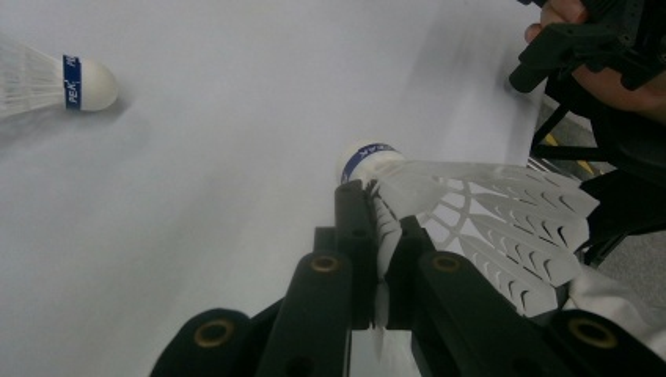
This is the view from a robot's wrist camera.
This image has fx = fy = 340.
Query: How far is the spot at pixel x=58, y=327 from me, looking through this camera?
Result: Estimated at 14.4 centimeters.
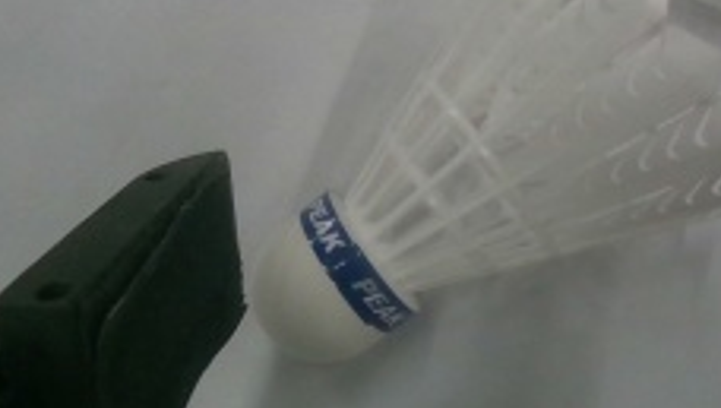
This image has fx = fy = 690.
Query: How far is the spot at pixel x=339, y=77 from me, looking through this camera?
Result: Estimated at 15.4 centimeters.
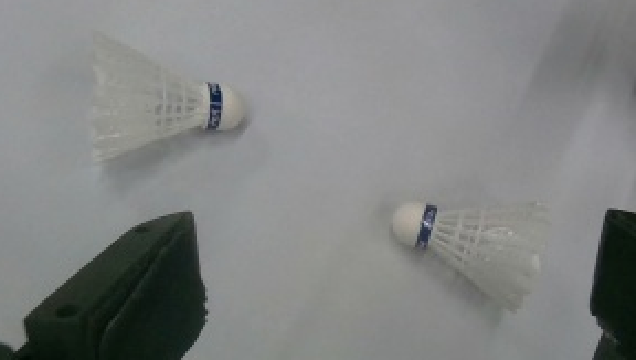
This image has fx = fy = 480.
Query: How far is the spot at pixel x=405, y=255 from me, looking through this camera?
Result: Estimated at 27.8 centimeters.
